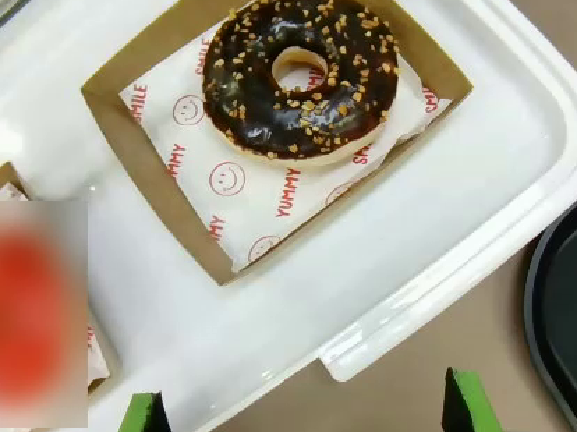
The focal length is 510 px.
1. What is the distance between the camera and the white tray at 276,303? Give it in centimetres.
23.7 centimetres.
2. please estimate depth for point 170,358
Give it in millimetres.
240 millimetres.
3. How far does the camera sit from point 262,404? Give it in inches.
9.2 inches.
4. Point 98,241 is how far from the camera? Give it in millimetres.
260 millimetres.
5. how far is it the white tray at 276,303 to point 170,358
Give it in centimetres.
6.1 centimetres.
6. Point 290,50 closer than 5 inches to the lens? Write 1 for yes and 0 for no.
0
